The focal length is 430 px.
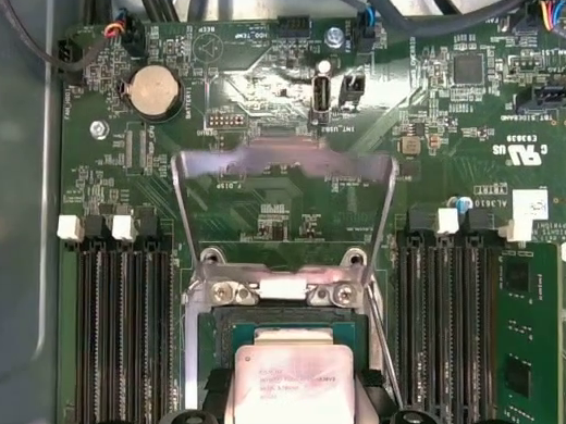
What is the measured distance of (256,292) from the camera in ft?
0.532

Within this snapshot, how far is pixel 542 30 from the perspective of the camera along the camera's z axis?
0.559 ft

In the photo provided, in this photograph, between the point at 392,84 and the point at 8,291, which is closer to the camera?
the point at 8,291

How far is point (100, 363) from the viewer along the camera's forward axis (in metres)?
0.166

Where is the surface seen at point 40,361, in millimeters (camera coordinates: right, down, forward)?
(-93, 57, 160)

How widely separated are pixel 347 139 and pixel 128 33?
92 mm

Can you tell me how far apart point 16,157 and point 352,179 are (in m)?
0.123

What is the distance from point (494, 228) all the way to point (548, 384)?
54mm

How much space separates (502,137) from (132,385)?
0.567 feet

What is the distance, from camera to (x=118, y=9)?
0.632 ft

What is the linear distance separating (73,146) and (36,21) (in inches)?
1.89

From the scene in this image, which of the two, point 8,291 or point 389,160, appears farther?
point 389,160

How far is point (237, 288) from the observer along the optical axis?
0.162 metres

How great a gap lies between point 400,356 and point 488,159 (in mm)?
83

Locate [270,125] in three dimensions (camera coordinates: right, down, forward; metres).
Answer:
(-0.005, -0.034, 0.171)

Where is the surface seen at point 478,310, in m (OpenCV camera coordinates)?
(0.073, 0.037, 0.162)

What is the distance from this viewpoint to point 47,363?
0.535 feet

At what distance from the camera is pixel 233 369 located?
6.04 inches

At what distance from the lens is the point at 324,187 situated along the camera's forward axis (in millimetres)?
169

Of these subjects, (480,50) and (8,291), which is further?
(480,50)

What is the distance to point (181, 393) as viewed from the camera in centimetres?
16.5
